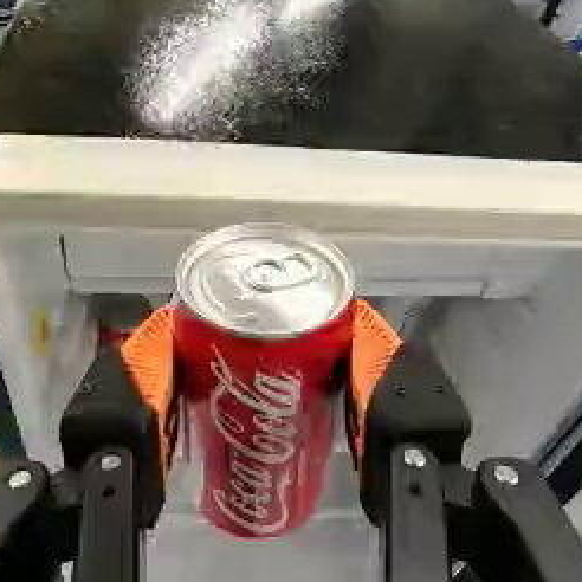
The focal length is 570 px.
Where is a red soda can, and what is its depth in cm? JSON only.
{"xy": [263, 289], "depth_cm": 17.0}
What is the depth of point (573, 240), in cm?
31.1
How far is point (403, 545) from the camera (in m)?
0.11
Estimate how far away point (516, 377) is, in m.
0.49
